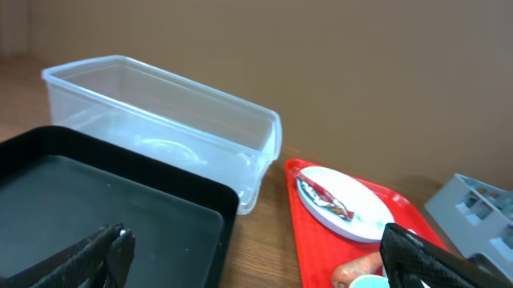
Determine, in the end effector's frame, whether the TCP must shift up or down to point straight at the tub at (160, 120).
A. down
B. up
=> A.
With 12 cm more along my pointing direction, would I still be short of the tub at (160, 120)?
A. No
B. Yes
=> B.
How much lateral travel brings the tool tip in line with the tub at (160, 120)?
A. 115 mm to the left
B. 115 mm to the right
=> A.
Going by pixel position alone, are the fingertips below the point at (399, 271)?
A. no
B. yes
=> A.
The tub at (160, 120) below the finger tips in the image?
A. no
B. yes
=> A.
